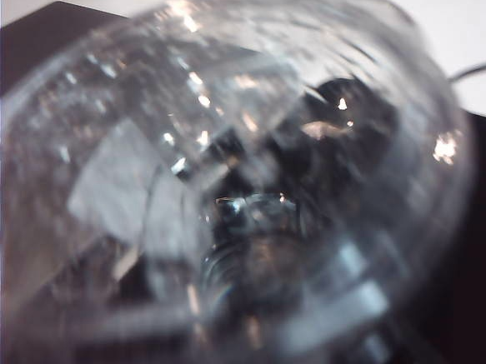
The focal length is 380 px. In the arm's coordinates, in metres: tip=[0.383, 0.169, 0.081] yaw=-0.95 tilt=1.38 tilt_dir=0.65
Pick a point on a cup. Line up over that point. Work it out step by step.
Cup: pixel (251, 173)
Where the gripper would land: below the picture
Gap right in the picture ≈ -0.010 m
Gap up in the picture ≈ 0.097 m
Picture right, in the arm's axes = (cos(yaw), sin(yaw)) = (cos(-0.95), sin(-0.95)) = (0.582, -0.813)
Picture up, in the arm's axes = (-sin(yaw), cos(yaw)) = (0.813, 0.582)
Move = gap right × picture right + gap up × picture up = -0.010 × (0.582, -0.813) + 0.097 × (0.813, 0.582) = (0.073, 0.065) m
Target = tip + move = (0.383, 0.169) + (0.073, 0.065) = (0.456, 0.234) m
Length of the move = √(0.073² + 0.065²) = 0.098 m
Lined up before moving (within 0.02 m)? 0.098 ≥ 0.02, so no
